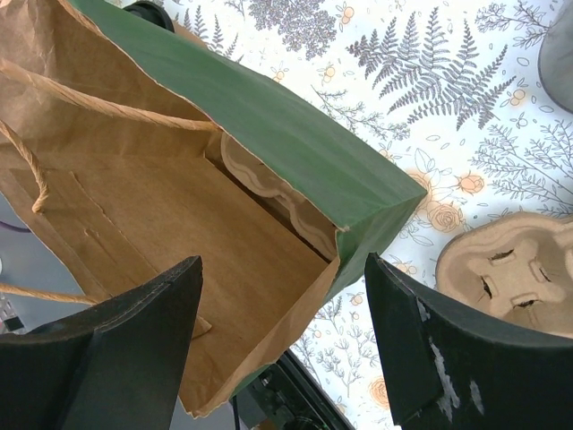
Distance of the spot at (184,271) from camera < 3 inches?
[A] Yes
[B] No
[B]
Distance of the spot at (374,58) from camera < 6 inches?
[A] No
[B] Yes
[A]
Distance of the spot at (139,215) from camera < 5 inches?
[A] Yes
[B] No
[B]
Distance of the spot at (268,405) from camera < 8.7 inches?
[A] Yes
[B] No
[B]
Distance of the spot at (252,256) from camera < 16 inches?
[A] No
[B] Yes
[B]
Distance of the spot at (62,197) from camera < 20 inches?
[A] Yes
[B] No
[A]
